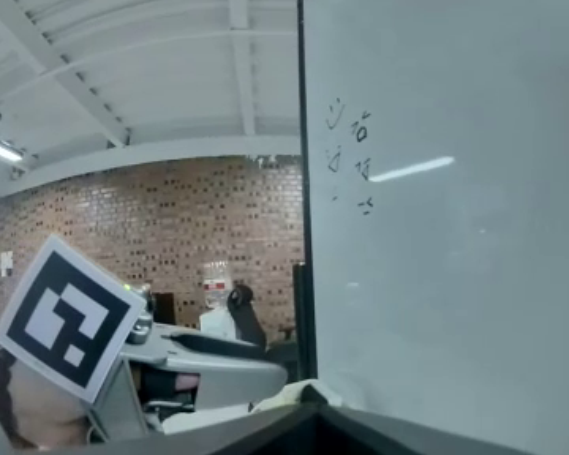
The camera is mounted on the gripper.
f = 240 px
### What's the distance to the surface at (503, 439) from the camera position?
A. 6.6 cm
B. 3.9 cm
A

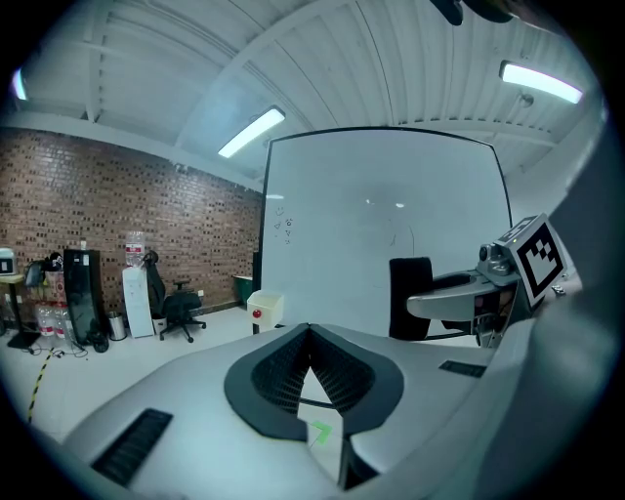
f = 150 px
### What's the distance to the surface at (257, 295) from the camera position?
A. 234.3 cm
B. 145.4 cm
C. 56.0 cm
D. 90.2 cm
C

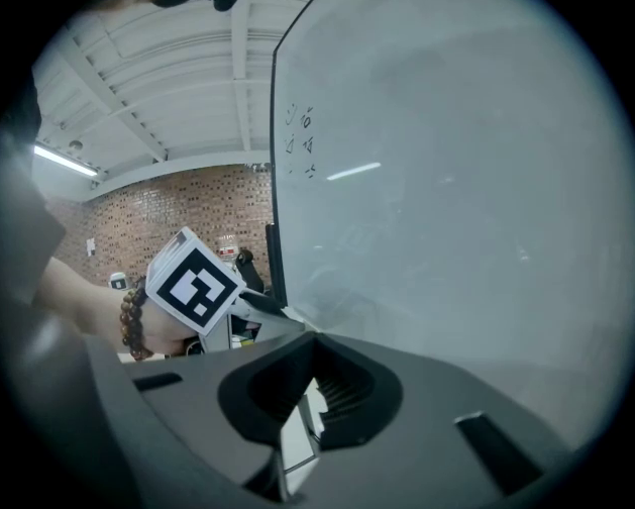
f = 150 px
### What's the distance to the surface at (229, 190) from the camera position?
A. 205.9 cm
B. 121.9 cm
A

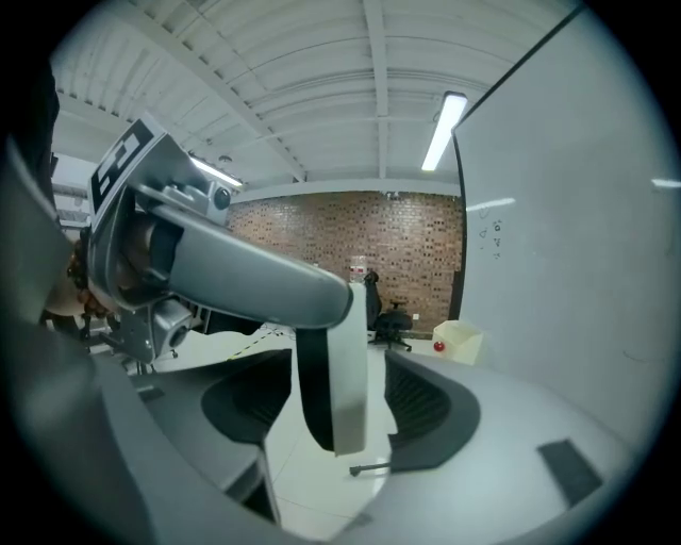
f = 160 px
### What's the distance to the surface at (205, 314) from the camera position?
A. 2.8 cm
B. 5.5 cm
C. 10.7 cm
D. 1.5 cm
C

